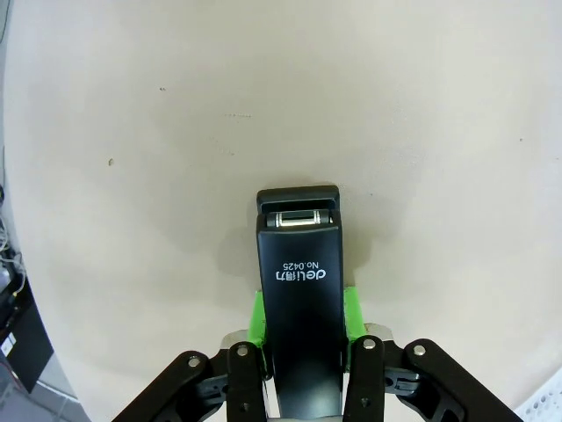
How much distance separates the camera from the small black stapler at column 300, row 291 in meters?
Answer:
0.110
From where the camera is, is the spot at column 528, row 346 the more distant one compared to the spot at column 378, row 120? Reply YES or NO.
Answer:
YES
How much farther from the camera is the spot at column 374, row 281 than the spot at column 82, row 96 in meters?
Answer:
0.046
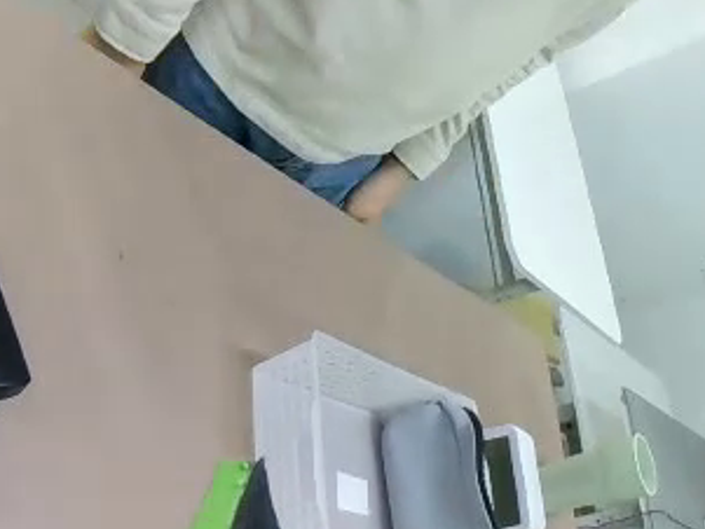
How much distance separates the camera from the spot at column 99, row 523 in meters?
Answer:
0.528
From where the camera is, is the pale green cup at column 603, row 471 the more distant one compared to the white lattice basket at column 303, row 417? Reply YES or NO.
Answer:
YES
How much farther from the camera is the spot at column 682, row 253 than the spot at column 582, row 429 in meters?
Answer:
1.688
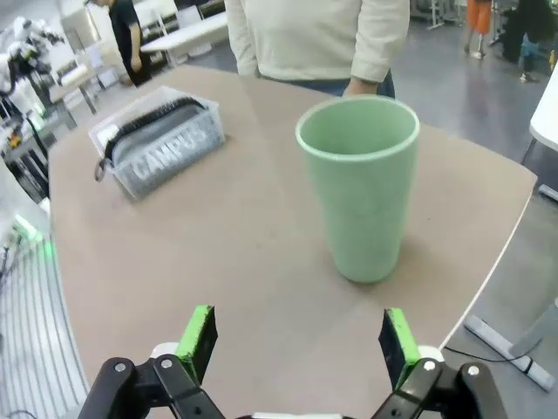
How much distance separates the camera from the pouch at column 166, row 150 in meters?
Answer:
0.545
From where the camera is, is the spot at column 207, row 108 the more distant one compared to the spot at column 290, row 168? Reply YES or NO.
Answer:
YES
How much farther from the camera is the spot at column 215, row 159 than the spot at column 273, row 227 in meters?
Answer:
0.177
